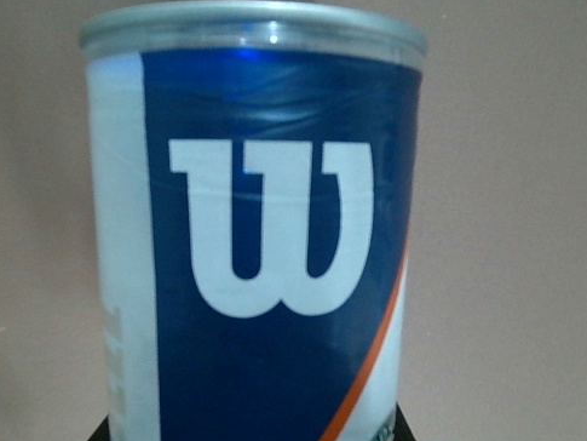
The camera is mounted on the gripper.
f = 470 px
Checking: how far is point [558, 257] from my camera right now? 21.8 centimeters
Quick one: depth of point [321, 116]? 8.4 centimeters
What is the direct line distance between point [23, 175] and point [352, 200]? 16.2 centimeters
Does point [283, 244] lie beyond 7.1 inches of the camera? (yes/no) no
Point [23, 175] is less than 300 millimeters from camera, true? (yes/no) yes
